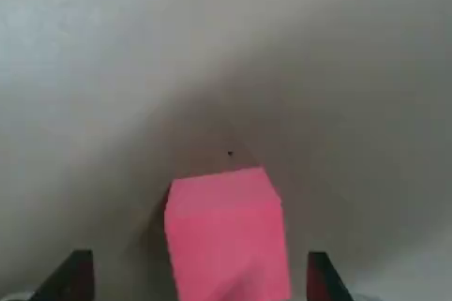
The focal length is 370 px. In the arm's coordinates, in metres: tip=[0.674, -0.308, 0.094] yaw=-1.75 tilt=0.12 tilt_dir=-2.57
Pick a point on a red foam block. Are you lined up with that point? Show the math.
Red foam block: pixel (227, 239)
Spot straight below the gripper: (201, 225)
Gap right in the picture ≈ 0.013 m
Gap up in the picture ≈ -0.008 m
Picture right, in the arm's axes = (cos(yaw), sin(yaw)) = (cos(-1.75), sin(-1.75)) = (-0.178, -0.984)
Picture up, in the arm's axes = (-sin(yaw), cos(yaw)) = (0.984, -0.178)
Move = gap right × picture right + gap up × picture up = 0.013 × (-0.178, -0.984) + (-0.008) × (0.984, -0.178) = (-0.010, -0.011) m
New position = tip + move = (0.674, -0.308) + (-0.010, -0.011) = (0.664, -0.319) m
Length of the move = √((-0.010)² + (-0.011)²) = 0.015 m
Lined up (within 0.02 m)? 0.015 < 0.02, so yes
